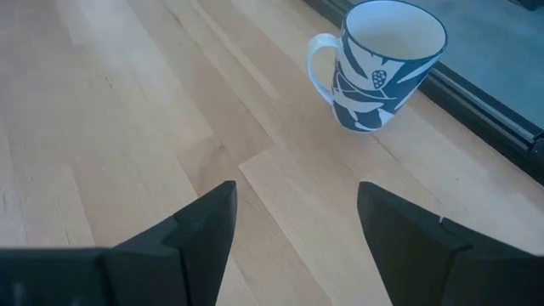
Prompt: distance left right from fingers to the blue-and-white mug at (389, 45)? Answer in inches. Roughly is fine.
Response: The side-to-side move that centers the gripper on the blue-and-white mug at (389, 45) is 4 in right.

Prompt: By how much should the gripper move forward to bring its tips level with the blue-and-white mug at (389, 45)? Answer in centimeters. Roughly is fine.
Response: The along-axis distance from the fingertips to the blue-and-white mug at (389, 45) works out to 20 cm.

